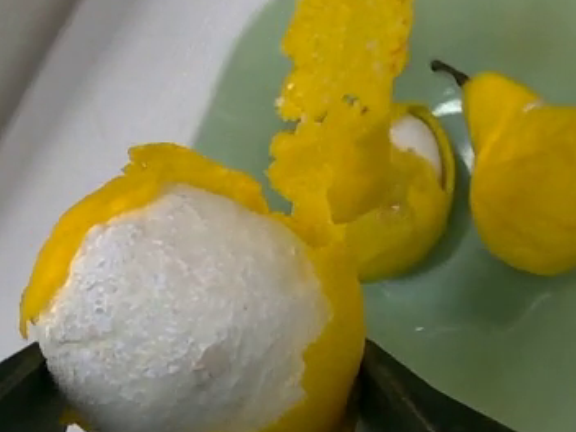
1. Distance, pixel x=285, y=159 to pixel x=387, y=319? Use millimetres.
About 191 millimeters, straight-line.
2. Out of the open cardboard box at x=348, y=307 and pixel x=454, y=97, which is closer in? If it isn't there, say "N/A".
N/A
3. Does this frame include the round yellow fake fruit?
Yes.
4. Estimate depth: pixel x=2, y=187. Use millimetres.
Depth: 416 millimeters.
